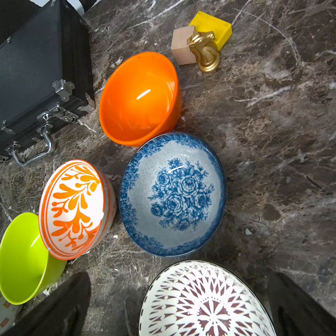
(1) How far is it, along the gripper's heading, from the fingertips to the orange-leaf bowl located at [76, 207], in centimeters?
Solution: 16.4
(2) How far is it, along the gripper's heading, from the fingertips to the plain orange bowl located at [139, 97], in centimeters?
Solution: 21.7
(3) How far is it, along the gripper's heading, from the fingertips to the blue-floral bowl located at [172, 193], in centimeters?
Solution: 13.9
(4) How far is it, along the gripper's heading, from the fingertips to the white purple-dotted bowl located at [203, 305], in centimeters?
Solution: 5.5
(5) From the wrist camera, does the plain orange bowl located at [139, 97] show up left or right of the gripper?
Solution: left
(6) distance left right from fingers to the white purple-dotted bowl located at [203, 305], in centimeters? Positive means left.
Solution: -2.7
